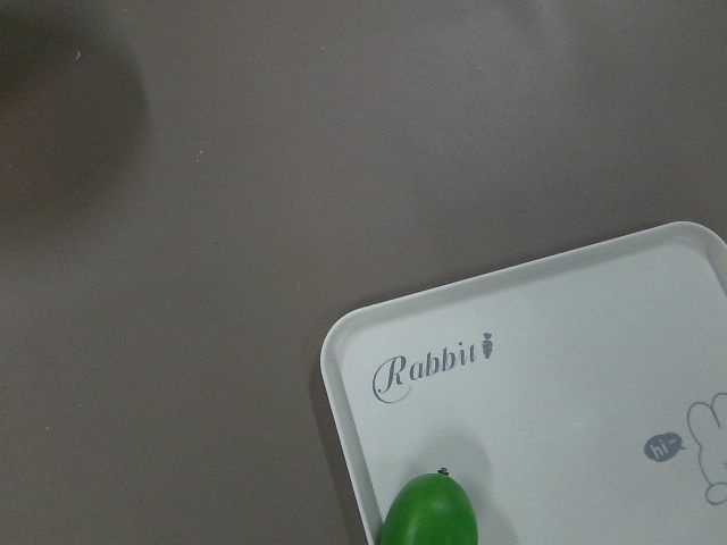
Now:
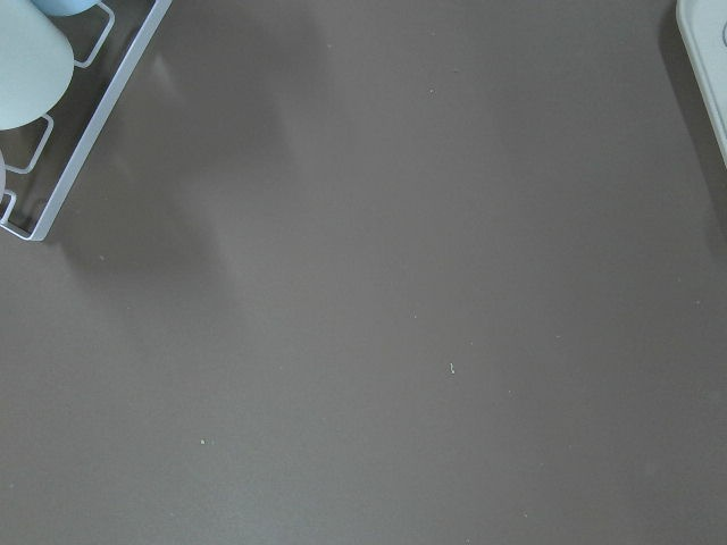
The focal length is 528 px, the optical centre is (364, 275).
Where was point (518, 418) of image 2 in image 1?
out of view
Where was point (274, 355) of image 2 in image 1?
out of view
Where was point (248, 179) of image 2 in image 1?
out of view
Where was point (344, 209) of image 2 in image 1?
out of view
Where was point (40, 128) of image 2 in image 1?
out of view
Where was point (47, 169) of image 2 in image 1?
out of view
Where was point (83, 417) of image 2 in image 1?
out of view
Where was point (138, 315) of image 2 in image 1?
out of view
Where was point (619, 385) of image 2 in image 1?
out of view
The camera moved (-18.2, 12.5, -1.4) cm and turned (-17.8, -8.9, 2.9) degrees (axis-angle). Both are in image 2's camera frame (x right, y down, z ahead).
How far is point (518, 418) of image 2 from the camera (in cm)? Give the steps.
In image 1: out of view, so can't triangulate
Depth ≈ 36.9 cm
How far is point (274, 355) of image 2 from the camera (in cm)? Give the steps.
In image 1: out of view, so can't triangulate
Depth ≈ 37.9 cm
